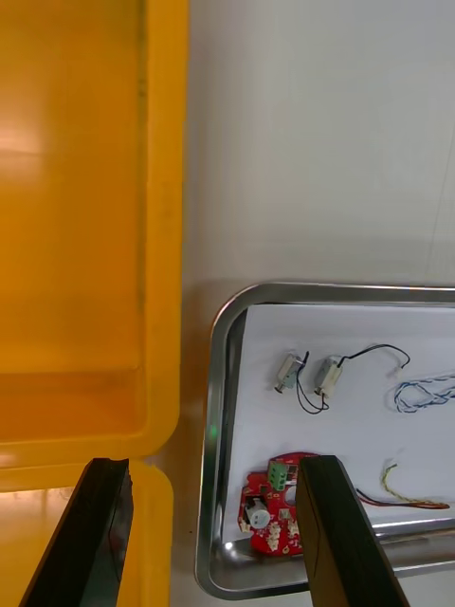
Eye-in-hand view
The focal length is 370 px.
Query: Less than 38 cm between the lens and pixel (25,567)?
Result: Yep
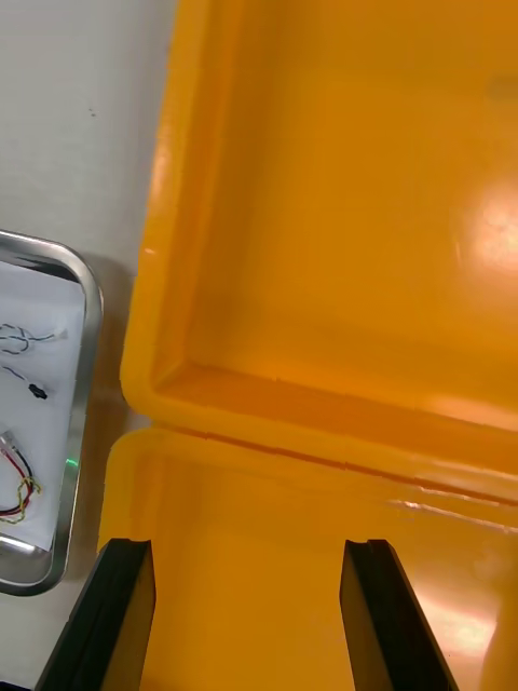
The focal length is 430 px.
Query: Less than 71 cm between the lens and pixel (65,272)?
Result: Yep
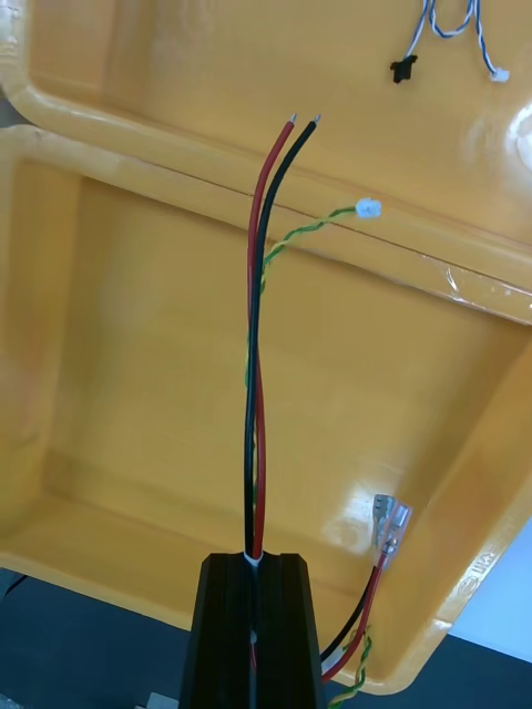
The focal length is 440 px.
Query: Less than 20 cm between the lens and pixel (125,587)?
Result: Nope
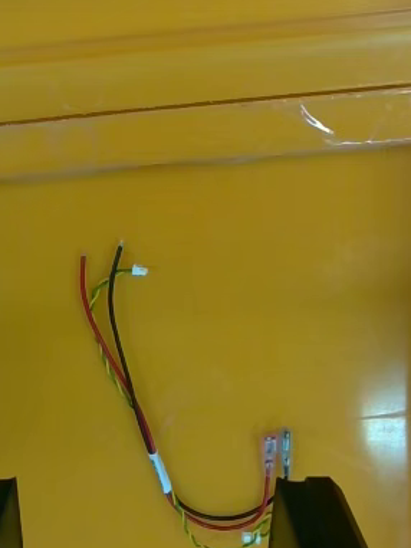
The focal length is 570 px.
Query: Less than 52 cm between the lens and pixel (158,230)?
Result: Yep
